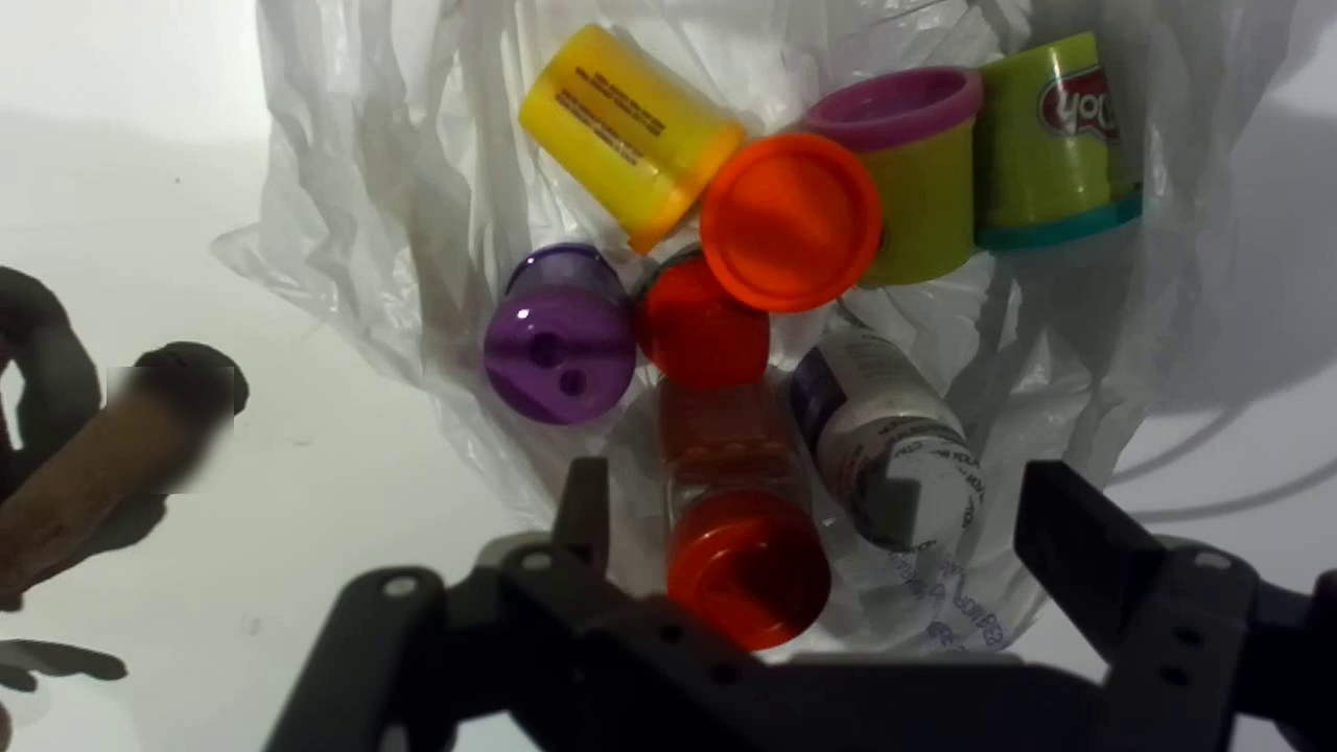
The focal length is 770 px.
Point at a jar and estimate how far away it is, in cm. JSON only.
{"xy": [744, 542], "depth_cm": 19.4}
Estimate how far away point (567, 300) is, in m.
0.223
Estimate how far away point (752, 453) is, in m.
0.224
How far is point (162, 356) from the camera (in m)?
0.272
